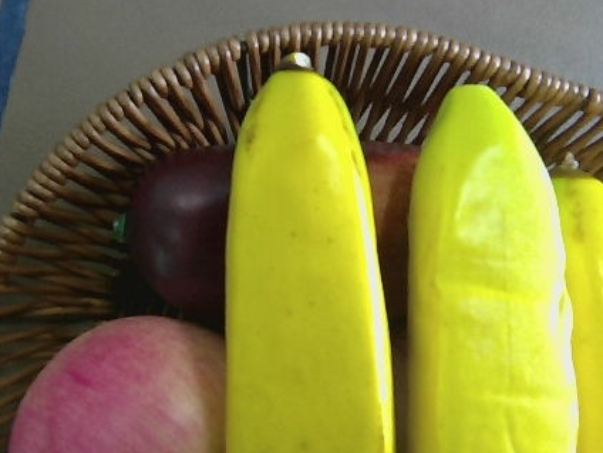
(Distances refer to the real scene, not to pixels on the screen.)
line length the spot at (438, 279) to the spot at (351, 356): 2.7 centimeters
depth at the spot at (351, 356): 14.0 centimeters
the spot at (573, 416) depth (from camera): 15.0 centimeters
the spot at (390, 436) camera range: 14.1 centimeters
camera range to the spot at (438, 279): 14.9 centimeters
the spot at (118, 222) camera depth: 19.7 centimeters
